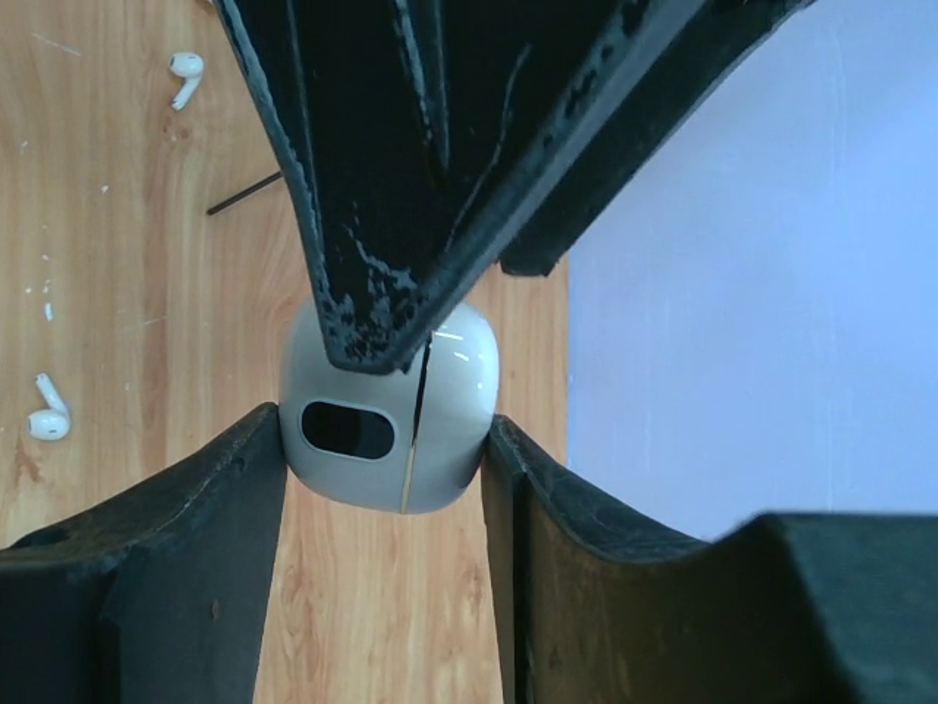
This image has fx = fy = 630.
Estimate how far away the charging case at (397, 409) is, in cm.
12.6
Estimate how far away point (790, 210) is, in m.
0.52
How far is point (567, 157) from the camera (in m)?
0.07
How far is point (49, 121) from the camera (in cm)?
30.7
